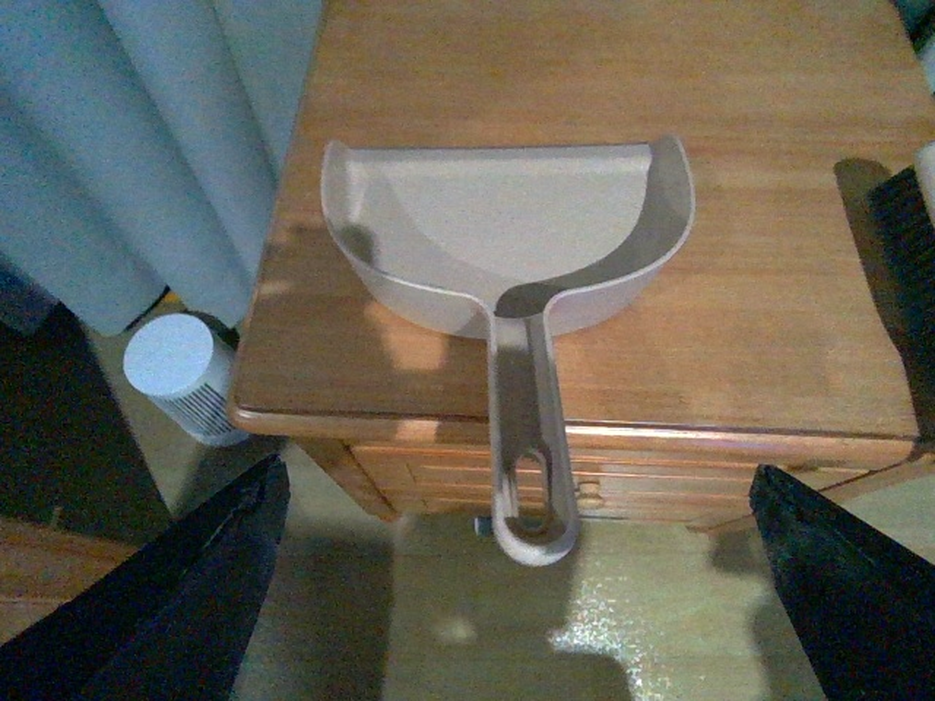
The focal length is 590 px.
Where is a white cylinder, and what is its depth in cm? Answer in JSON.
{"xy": [183, 373], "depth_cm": 67.1}
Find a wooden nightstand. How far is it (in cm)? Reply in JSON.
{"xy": [789, 336], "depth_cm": 34.3}
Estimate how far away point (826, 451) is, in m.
0.323
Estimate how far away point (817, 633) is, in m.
0.088
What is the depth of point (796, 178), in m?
0.393
